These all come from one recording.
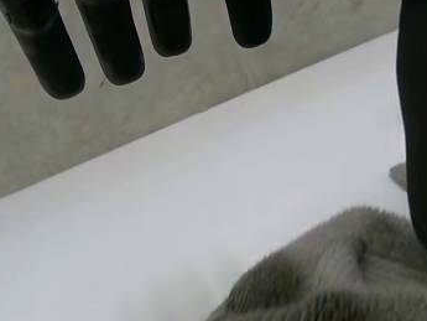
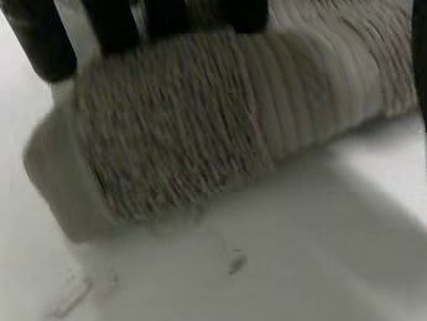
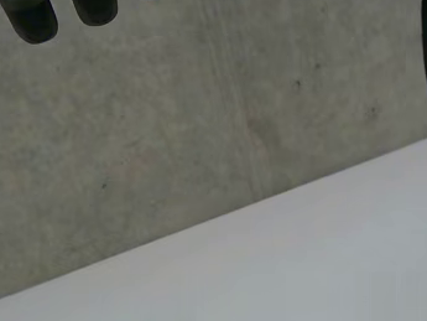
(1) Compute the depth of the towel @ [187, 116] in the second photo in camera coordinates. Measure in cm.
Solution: Around 14cm.
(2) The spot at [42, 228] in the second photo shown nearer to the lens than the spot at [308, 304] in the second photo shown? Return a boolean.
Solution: False
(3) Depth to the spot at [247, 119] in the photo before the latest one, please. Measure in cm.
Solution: I'd estimate 14cm.
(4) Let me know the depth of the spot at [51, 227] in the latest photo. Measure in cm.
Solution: The camera is 66cm from the spot at [51, 227] in the latest photo.
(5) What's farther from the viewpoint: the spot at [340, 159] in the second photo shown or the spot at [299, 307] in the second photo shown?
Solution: The spot at [340, 159] in the second photo shown lies farther out.
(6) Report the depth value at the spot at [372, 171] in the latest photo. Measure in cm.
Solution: Roughly 72cm from the viewpoint.
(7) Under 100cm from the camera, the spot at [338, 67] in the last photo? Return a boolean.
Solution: True
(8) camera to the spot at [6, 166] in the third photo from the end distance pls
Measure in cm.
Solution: The depth is 73cm.
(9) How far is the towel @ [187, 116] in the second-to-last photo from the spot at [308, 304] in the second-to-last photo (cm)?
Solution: It's about 6cm.
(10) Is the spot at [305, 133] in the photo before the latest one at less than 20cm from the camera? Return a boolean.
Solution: True
